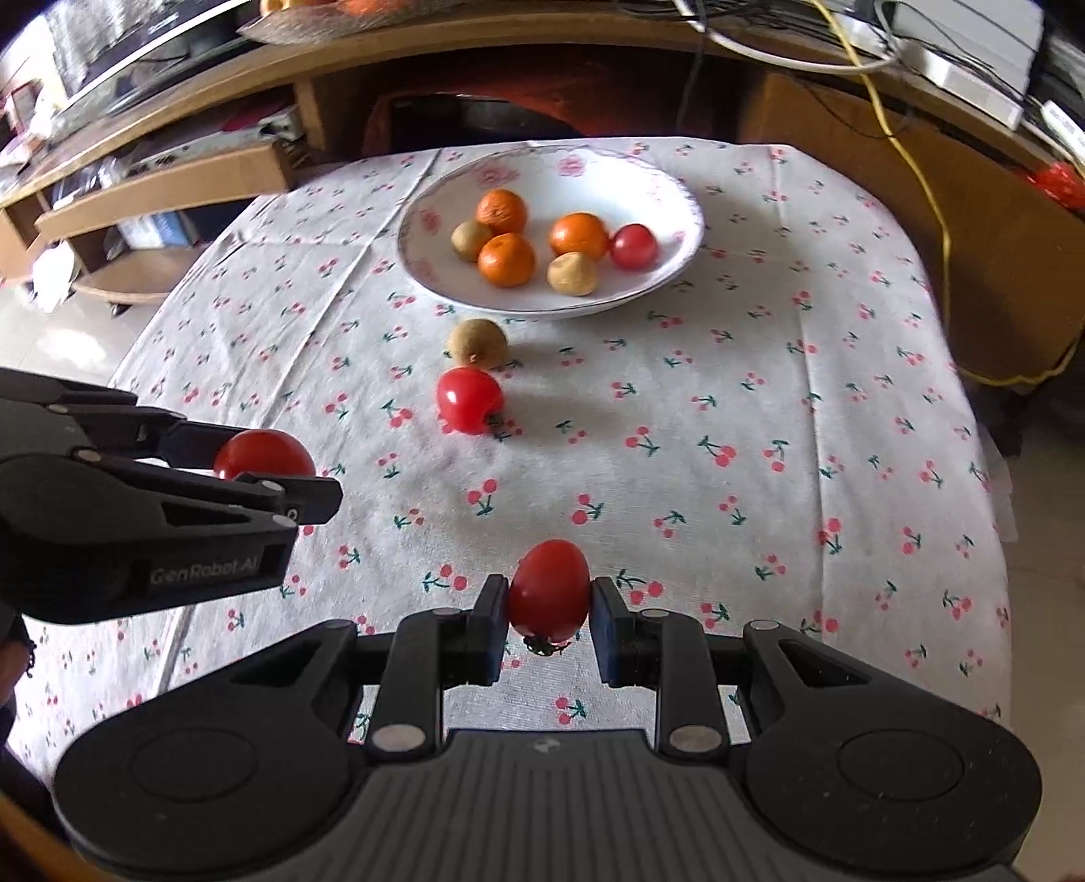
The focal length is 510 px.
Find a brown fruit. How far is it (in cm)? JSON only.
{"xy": [478, 341], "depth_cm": 24.2}
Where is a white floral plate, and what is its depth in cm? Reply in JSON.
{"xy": [651, 177], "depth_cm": 29.6}
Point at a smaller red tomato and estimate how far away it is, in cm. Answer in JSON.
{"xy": [550, 584], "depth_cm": 13.7}
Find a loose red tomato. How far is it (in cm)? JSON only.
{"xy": [470, 400], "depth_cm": 22.3}
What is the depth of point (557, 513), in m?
0.220
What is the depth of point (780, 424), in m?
0.232
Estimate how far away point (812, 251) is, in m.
0.293
